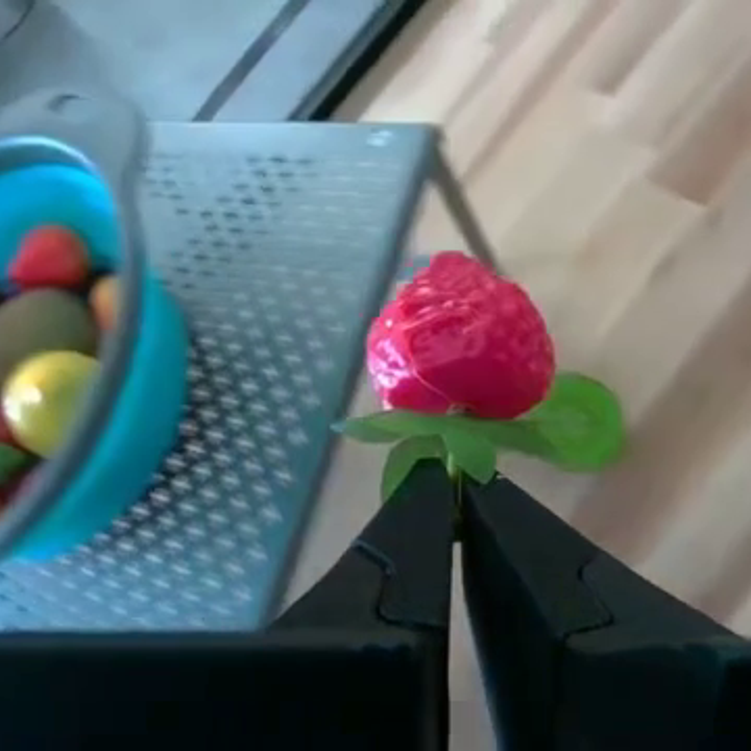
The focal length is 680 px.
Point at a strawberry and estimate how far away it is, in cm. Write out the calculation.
Position in the image: (49, 263)
Edges: (47, 226), (49, 286)
Size in pixels = sqrt((49 - 47)**2 + (286 - 226)**2) = 60 px
Real size ~ 2.8 cm
Distance from the camera = focal length * real size / size in pixels = 680 * 2.8 / 60 = 31.7 cm
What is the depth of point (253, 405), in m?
0.279
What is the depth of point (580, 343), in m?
0.382
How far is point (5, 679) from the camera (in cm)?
3.4
